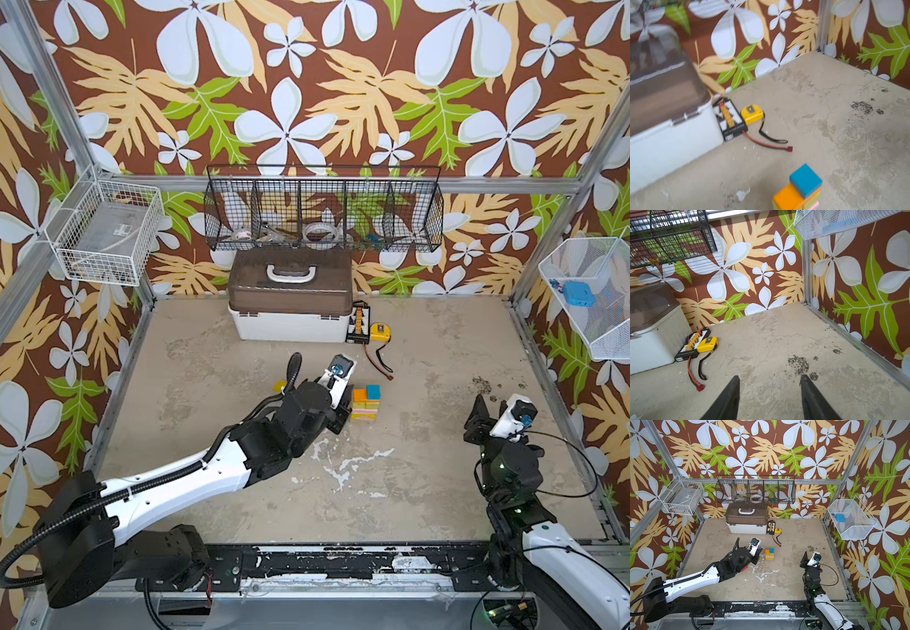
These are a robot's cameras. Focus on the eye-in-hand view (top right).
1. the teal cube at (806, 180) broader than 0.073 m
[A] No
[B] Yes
A
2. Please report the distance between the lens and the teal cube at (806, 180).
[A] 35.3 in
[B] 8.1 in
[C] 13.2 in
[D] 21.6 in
B
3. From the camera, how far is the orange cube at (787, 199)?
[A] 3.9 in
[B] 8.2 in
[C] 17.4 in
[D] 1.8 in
B
